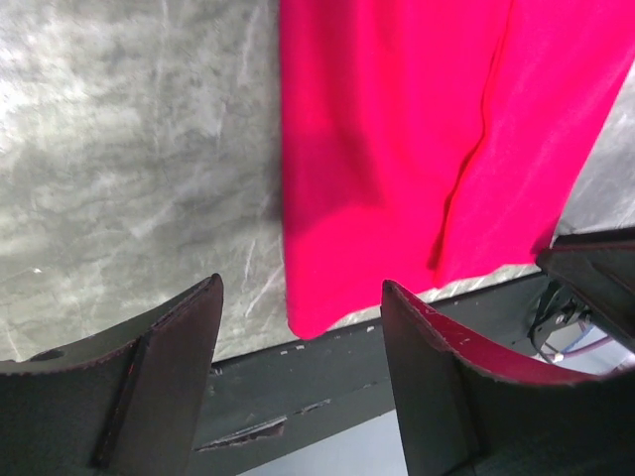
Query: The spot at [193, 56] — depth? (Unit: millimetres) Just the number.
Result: 134
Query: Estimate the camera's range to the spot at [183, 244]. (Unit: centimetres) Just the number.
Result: 17.1
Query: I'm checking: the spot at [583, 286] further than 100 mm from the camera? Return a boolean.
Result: true
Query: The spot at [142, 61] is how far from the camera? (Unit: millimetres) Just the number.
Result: 128
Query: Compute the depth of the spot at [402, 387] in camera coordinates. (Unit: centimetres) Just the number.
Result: 11.3
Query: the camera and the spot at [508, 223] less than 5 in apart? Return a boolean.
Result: false
